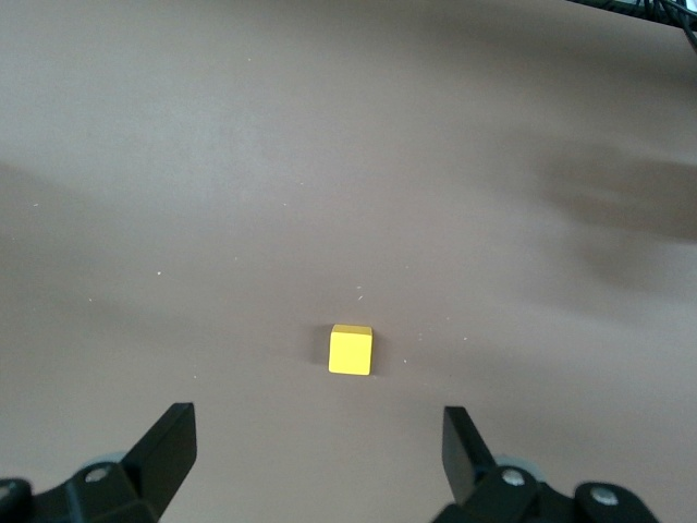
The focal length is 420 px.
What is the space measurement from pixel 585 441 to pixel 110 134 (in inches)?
29.45

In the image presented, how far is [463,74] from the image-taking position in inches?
20.83

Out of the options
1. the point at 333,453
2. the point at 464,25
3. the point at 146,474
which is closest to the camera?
the point at 146,474

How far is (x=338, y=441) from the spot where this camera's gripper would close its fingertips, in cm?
44.2

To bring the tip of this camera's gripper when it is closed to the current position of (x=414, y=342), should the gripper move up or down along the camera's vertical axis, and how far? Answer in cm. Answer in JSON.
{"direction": "down", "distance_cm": 4.5}

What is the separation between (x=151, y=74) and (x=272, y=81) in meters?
0.159

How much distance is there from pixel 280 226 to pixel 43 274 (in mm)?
332

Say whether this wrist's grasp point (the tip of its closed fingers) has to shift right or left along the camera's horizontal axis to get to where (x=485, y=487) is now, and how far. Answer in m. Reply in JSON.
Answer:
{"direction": "right", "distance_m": 0.044}

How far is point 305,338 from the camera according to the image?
55.9cm

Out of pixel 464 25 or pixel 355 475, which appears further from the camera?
pixel 355 475

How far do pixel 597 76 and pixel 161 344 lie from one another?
66.3 cm

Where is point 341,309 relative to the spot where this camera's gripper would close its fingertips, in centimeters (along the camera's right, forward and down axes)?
(-0.2, 39.1, 0.2)

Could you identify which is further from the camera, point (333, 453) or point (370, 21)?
point (333, 453)

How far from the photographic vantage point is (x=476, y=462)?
4.50 inches

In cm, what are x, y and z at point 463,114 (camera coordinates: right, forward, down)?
(14.2, 53.2, -18.8)

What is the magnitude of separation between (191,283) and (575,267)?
0.503m

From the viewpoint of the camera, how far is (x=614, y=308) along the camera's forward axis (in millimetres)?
541

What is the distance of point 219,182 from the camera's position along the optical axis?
54.9cm

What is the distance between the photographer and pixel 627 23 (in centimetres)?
51.8

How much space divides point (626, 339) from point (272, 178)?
0.506 metres

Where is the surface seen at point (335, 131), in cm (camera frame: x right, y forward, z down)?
(-2.0, 54.0, -16.9)

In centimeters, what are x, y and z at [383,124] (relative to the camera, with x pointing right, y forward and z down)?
(4.2, 53.7, -17.7)

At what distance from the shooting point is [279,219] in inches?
21.65

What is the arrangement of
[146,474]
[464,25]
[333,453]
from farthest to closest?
1. [333,453]
2. [464,25]
3. [146,474]

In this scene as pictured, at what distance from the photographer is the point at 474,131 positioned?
1.750ft

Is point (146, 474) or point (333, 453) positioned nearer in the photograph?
point (146, 474)

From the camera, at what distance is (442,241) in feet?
1.785
